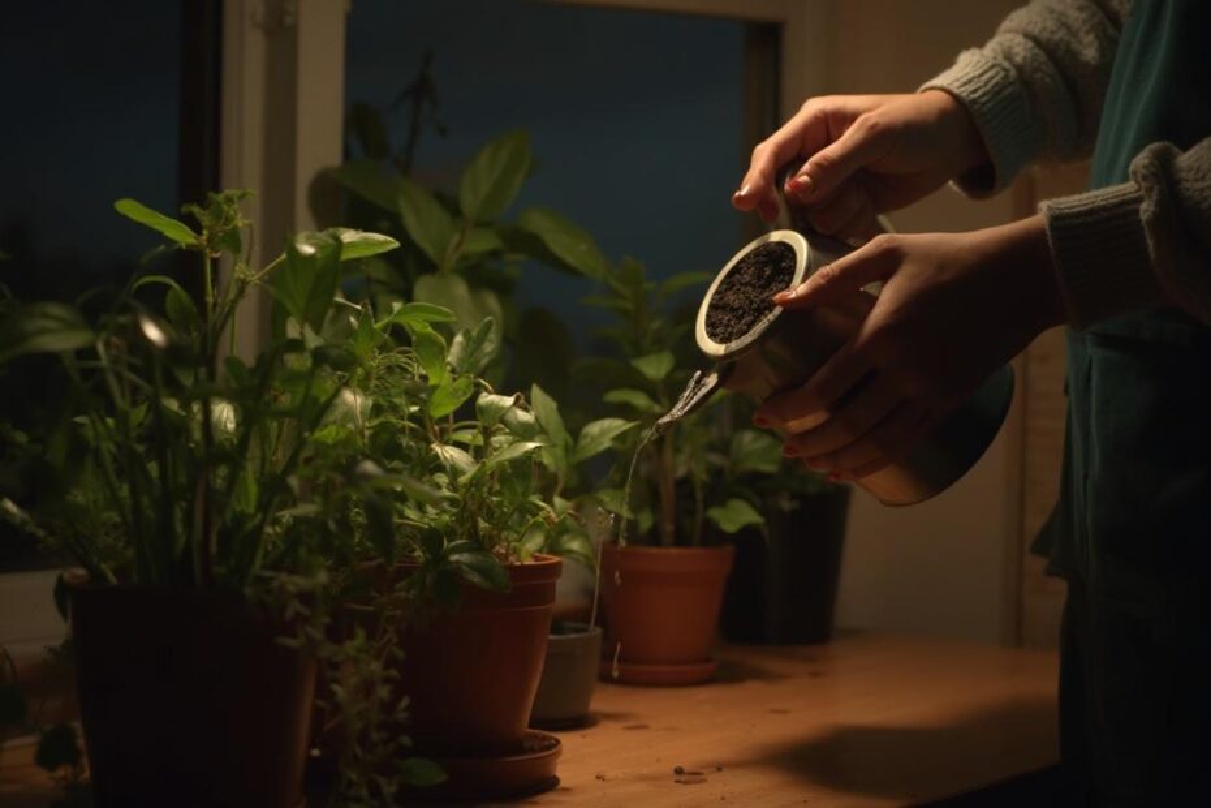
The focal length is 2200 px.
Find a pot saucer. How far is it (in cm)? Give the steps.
Position in the image: (498, 773)
Edge pixels: (410, 795), (561, 751)
Span in the image = √((561 − 410)² + (795 − 751)²) = 157 px
Actual span ≈ 8.2 cm
Depth = focal length × actual span / span in the image = 2200 × 8.2 / 157 = 114.9 cm
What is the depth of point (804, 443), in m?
1.110
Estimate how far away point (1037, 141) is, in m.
1.307
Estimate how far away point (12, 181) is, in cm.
137.4
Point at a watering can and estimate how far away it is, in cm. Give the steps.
Position in the image: (813, 347)
Edge pixels: (709, 289), (977, 459)
Span in the image = √((977 − 709)² + (459 − 289)²) = 317 px
Actual span ≈ 16.1 cm
Depth = focal length × actual span / span in the image = 2200 × 16.1 / 317 = 111.7 cm
